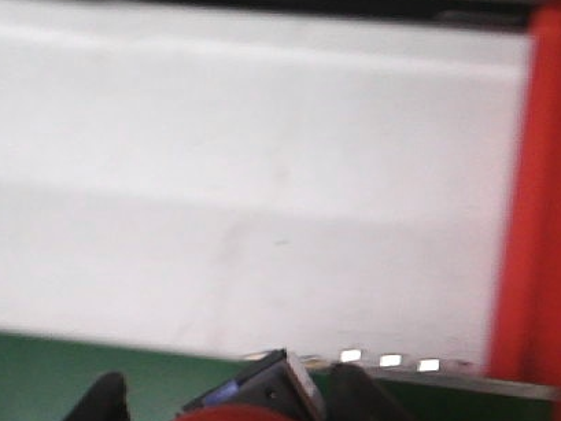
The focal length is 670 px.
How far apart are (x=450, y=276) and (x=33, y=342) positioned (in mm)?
184

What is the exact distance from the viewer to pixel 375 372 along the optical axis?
9.42 inches

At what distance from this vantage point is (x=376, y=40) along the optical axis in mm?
348

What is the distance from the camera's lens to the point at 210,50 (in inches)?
13.86

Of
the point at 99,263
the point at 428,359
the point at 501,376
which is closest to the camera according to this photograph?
the point at 501,376

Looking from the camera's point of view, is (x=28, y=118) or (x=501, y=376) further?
(x=28, y=118)

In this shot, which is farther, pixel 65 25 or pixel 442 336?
pixel 65 25

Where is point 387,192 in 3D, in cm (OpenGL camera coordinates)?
(5.1, 0.8, -32.8)

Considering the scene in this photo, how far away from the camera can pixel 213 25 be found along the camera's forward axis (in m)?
0.355

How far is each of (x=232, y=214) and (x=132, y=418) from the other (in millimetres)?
123

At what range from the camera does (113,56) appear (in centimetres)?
35.4

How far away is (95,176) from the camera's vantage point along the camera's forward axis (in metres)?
0.338

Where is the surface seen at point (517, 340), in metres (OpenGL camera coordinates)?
(0.094, -0.052, -0.279)

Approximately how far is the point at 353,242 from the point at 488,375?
84mm

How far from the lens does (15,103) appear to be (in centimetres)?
35.0

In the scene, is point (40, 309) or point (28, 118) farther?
point (28, 118)

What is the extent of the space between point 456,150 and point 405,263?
0.199 feet

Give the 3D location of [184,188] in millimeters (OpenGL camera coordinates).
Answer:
(-48, 11, -334)

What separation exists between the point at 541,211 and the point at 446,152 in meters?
0.050

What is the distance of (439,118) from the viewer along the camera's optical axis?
1.104ft

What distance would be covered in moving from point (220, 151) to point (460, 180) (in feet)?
0.380

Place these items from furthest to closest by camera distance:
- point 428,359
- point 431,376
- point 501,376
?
1. point 428,359
2. point 501,376
3. point 431,376

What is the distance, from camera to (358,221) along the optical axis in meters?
0.325
